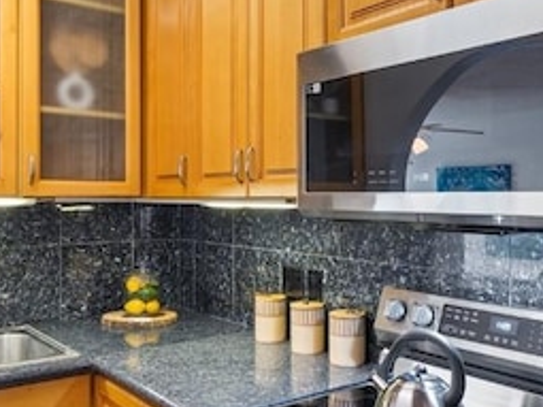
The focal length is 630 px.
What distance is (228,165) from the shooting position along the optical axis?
1.83 m

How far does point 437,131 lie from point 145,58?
1.32 m

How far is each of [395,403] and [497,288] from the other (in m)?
0.48

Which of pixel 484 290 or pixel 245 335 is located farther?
pixel 245 335

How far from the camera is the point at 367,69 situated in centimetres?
134

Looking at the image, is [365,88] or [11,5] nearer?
[365,88]

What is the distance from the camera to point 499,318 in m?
1.45

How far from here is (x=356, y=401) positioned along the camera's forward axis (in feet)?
4.91

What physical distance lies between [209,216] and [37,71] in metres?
0.82

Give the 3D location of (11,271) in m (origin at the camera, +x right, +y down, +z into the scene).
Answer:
(-0.91, 0.24, 2.25)

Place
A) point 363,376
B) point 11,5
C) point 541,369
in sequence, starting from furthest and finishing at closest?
1. point 11,5
2. point 363,376
3. point 541,369

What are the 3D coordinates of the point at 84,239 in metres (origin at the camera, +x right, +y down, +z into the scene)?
(-0.71, 0.14, 2.42)

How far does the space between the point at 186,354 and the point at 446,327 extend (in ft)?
2.52

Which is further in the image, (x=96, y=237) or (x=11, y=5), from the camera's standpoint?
(x=96, y=237)

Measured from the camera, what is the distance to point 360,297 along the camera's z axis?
73.1 inches

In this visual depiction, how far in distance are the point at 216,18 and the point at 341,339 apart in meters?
1.01

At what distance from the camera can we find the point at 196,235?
8.31 ft

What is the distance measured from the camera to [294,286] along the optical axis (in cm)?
208

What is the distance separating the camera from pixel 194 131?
1.98 m

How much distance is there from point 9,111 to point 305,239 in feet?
3.30

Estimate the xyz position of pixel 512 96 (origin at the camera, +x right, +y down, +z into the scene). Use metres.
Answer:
(0.41, -0.18, 1.08)

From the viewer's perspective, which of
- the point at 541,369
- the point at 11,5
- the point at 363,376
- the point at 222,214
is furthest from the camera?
the point at 222,214

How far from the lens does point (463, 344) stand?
1492 mm
